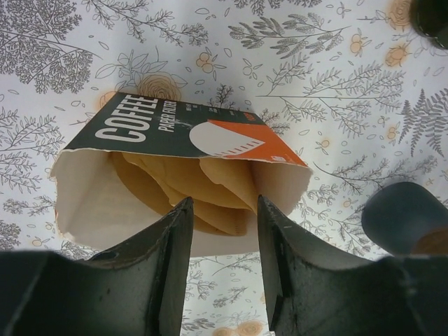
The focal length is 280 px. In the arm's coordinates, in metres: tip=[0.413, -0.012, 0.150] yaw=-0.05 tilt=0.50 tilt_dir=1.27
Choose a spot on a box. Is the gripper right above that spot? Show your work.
Box: pixel (175, 182)
Where the gripper would land: (219, 184)
Gap right in the picture: about -0.028 m
Gap up in the picture: about -0.002 m
Picture right, in the arm's axes = (cos(yaw), sin(yaw)) = (cos(-0.05), sin(-0.05)) = (0.999, -0.050)
Picture up, in the arm's axes = (-sin(yaw), cos(yaw)) = (0.050, 0.999)
Move = gap right * picture right + gap up * picture up = -0.028 * (0.999, -0.050) + (-0.002) * (0.050, 0.999) = (-0.028, -0.001) m
Goal = tip + move = (0.413, -0.012) + (-0.028, -0.001) = (0.385, -0.013) m
Distance to move = sqrt((-0.028)^2 + (-0.001)^2) = 0.028 m
Lined up (within 0.02 m)? 0.028 >= 0.02, so no
